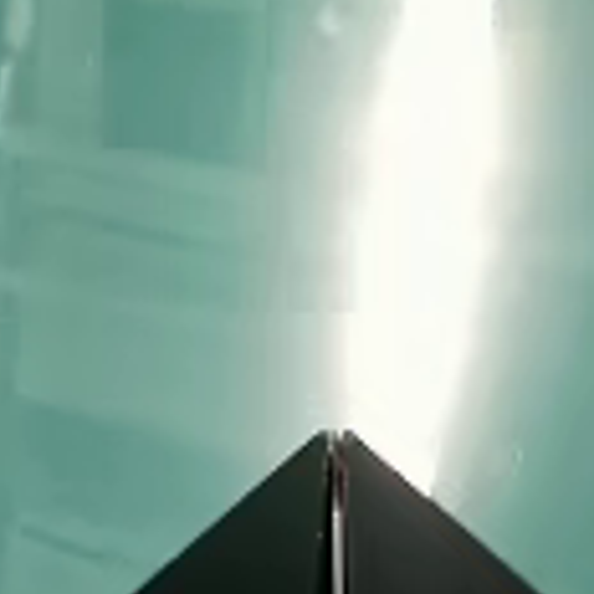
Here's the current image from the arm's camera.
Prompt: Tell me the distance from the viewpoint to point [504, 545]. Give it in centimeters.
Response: 34.9

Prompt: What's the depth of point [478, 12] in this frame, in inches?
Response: 13.0

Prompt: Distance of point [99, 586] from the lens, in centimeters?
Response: 41.0

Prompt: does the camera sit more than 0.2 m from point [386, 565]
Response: No.

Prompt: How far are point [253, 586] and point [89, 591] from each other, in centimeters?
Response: 31.3

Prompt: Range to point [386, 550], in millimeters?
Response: 125

